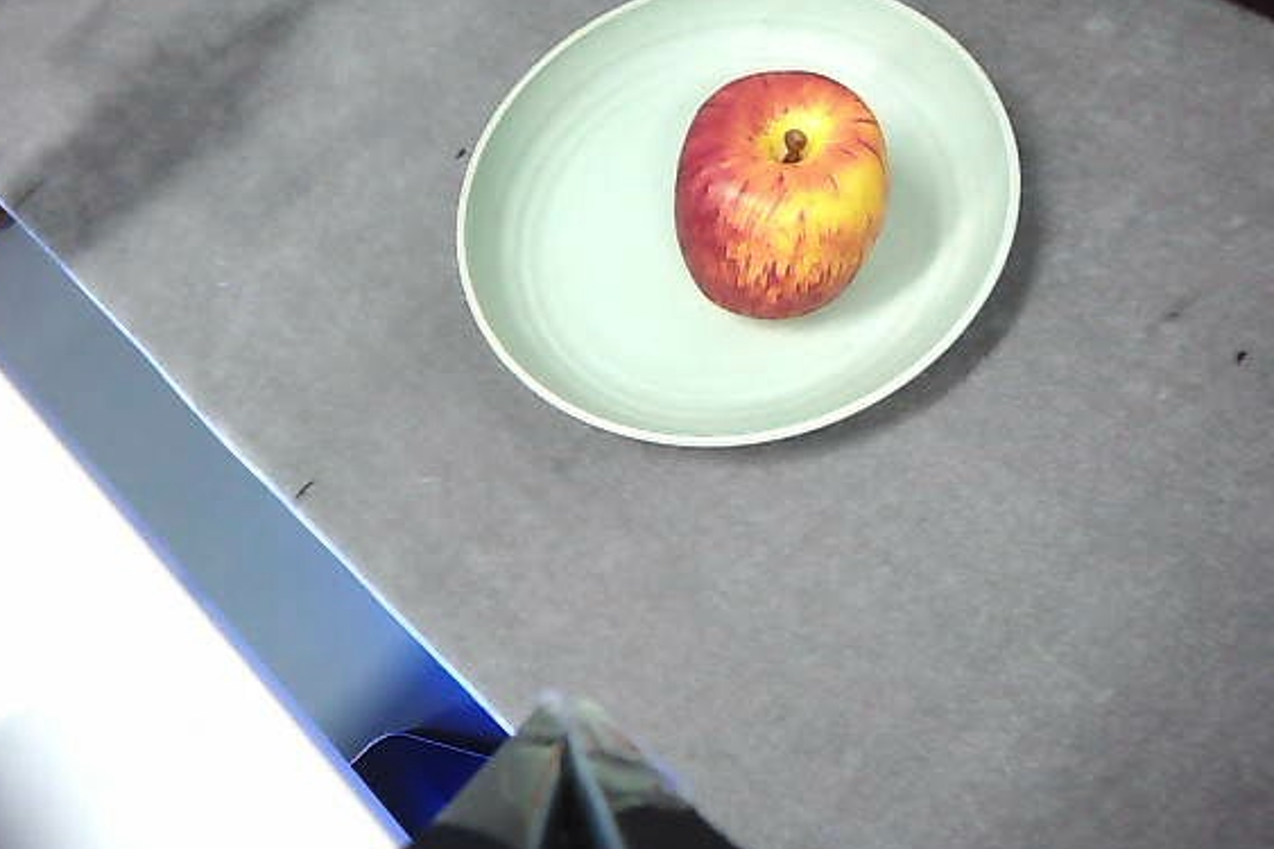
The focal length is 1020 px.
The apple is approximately 6.8 centimeters in width.
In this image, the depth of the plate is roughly 39.4 centimeters.
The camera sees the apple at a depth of 32.6 centimeters.
